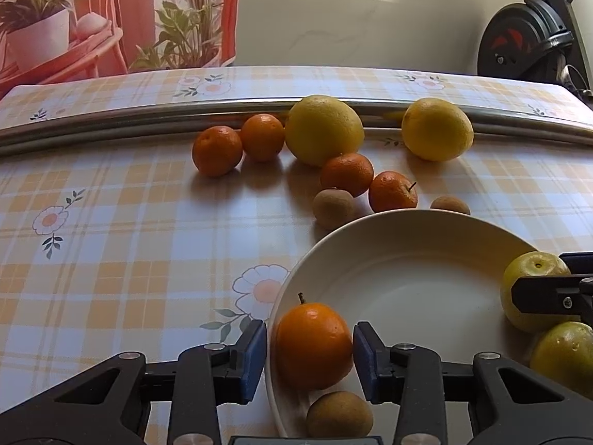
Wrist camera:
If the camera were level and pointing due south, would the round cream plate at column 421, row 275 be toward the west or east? West.
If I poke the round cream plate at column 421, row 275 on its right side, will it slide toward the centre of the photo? Yes.
